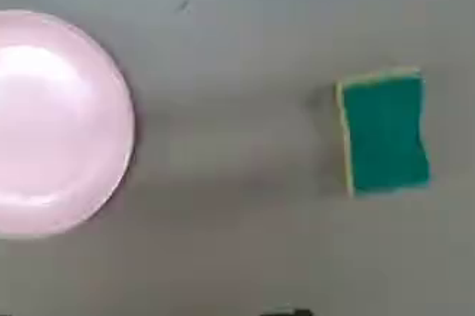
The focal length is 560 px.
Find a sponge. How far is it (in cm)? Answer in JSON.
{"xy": [378, 103], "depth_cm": 47.7}
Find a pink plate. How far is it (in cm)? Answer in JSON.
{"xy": [19, 112], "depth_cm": 50.1}
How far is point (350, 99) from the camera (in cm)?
47.6
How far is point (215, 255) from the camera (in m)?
0.53
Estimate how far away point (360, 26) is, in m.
0.49
